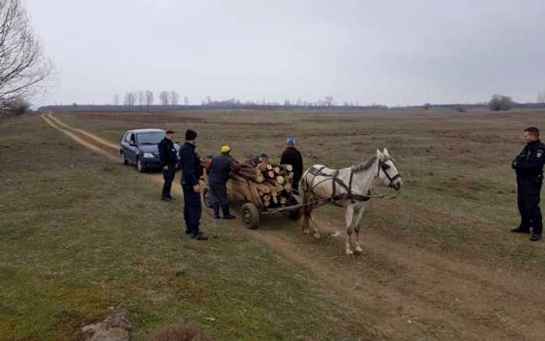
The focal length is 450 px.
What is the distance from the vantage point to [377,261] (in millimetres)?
9711

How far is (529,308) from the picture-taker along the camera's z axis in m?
7.70

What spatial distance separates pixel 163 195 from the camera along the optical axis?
47.9 ft

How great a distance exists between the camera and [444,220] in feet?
40.4

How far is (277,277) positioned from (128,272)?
2647mm

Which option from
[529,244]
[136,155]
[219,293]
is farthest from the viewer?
[136,155]

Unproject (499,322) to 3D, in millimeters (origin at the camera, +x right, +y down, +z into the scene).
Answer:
(3649, 2447, 7246)

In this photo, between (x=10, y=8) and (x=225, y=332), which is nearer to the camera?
(x=225, y=332)

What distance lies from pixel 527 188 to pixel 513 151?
2401cm

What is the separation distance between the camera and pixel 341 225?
41.1 ft

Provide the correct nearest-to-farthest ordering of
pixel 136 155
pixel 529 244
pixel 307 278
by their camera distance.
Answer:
pixel 307 278, pixel 529 244, pixel 136 155

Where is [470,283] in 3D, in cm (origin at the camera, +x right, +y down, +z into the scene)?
(381, 218, 867)

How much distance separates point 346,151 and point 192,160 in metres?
21.5

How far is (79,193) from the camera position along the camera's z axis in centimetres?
1470

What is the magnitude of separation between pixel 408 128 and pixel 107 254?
5140 cm

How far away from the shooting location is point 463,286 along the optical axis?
852 cm

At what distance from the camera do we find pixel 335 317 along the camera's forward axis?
6.93m

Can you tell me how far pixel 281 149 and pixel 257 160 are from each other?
1936cm

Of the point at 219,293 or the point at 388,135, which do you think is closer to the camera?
the point at 219,293

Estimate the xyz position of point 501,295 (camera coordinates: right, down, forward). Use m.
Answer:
(4.17, 2.27, 8.20)

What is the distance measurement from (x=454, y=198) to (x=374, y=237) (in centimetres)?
577

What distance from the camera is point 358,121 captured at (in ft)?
246
